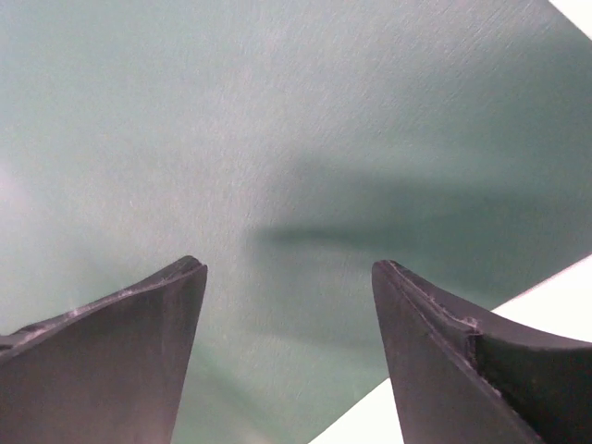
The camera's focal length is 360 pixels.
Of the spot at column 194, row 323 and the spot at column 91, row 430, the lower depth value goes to the spot at column 91, row 430.
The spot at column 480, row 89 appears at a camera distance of 14 cm.
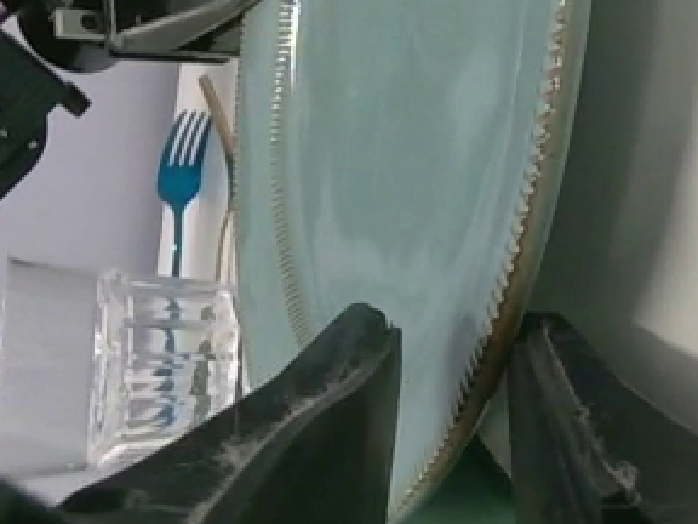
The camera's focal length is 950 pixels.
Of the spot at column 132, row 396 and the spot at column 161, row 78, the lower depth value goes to the spot at column 132, row 396.
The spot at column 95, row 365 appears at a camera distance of 35 cm.
